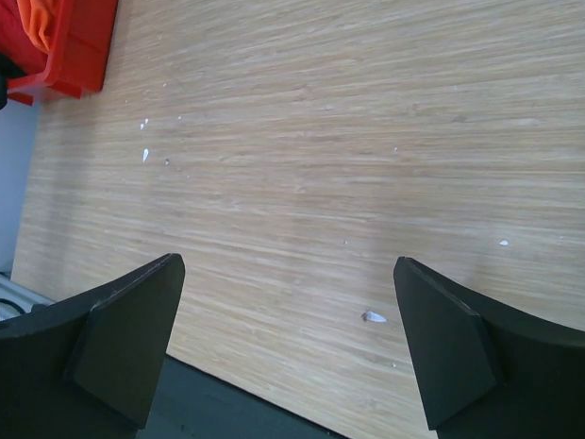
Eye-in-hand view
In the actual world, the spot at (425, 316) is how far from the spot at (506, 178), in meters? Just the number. 0.167
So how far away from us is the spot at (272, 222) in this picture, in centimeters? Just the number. 34.2
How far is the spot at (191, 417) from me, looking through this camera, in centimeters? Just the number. 36.9
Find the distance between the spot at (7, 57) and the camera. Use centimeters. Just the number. 57.9
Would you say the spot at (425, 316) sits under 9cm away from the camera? No.
